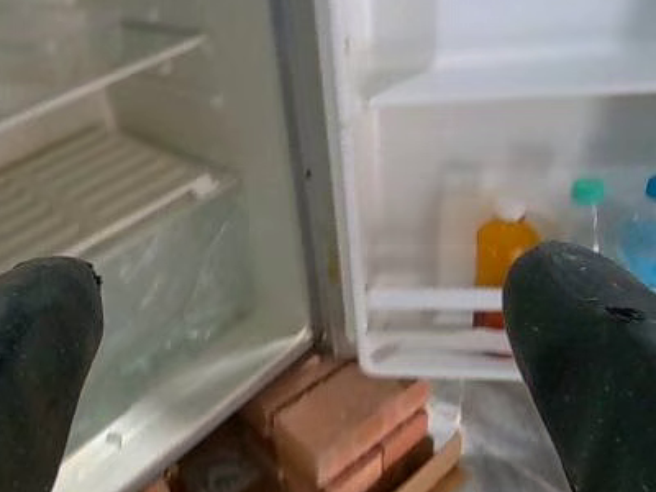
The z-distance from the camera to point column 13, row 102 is 601 mm.
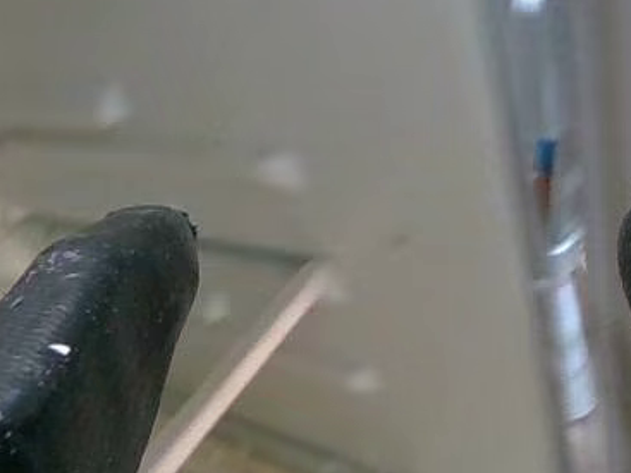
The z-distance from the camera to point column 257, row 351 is 293 mm.
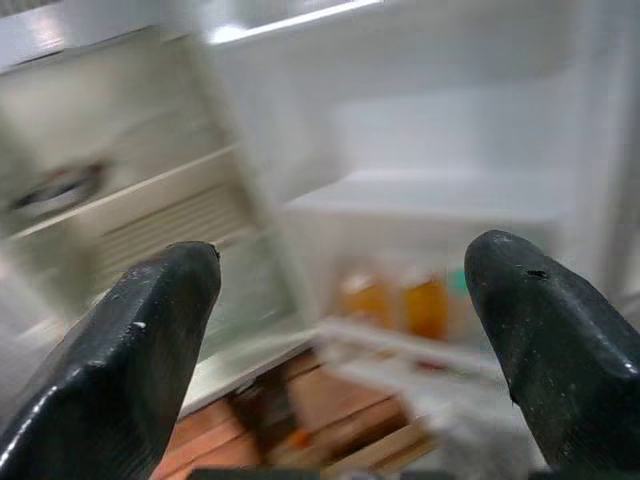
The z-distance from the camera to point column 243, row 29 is 461 mm.
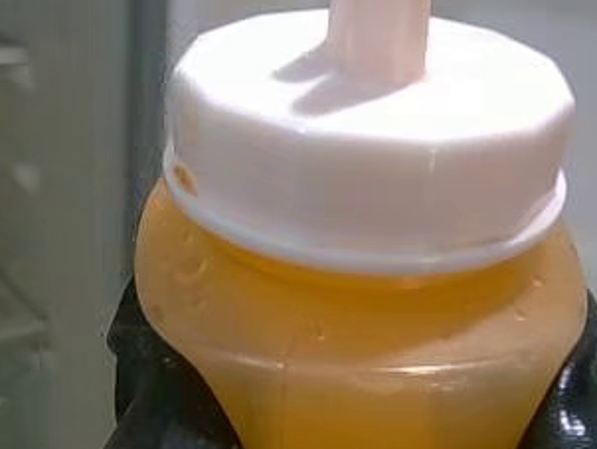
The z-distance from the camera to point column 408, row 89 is 63 mm.
